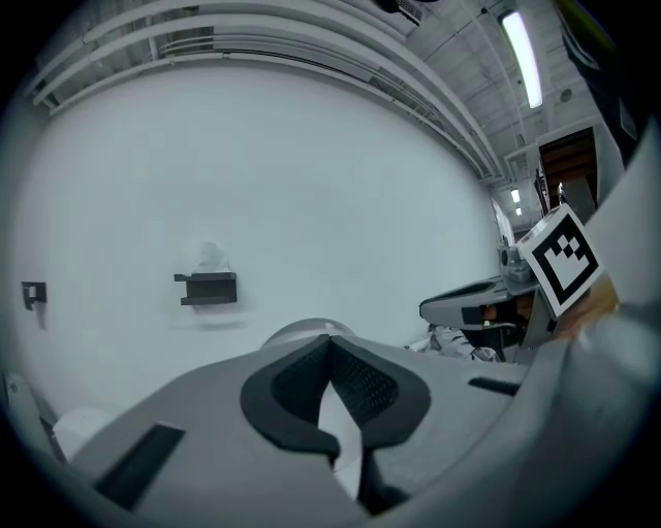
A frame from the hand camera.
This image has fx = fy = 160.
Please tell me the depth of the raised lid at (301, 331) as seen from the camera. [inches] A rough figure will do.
Roughly 15 in from the viewpoint.

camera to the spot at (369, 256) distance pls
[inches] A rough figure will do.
The depth is 29 in.

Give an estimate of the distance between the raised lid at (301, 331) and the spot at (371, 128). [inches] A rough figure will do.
About 56 in, straight-line.

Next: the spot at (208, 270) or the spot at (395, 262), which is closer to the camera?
That would be the spot at (208, 270).

